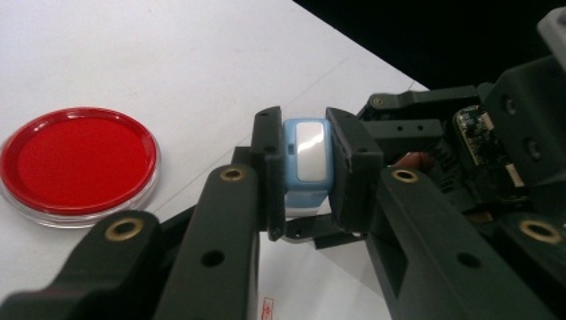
camera to the small blue-and-white block located at (306, 160) longer than camera to the spot at pixel (215, 166)? no
camera to the spot at pixel (127, 46) longer than camera to the spot at pixel (522, 186)? yes
camera to the spot at pixel (334, 91) longer than camera to the spot at pixel (170, 42)? yes
camera to the spot at pixel (481, 146) longer than camera to the spot at pixel (163, 43)? no
Give the 3D distance separating the spot at pixel (522, 186) and the small blue-and-white block located at (306, 160). Tell me briefly. Approximately 9.6 cm.
